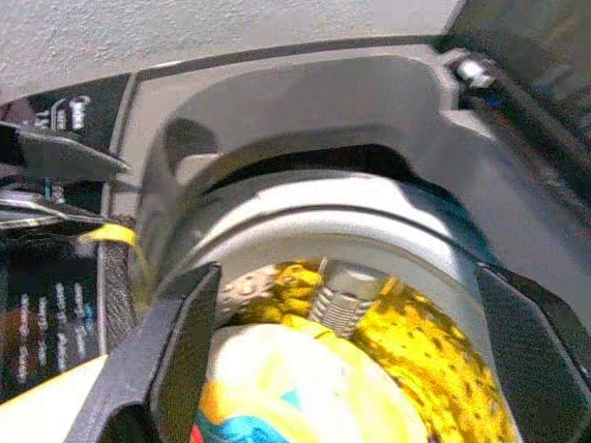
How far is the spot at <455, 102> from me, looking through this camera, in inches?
13.2in
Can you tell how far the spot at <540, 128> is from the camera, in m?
0.289m
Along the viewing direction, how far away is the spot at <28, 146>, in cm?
20.8cm
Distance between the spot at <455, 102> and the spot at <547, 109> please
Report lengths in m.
0.067m
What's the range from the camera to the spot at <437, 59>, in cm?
34.1cm
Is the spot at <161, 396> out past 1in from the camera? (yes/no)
Yes
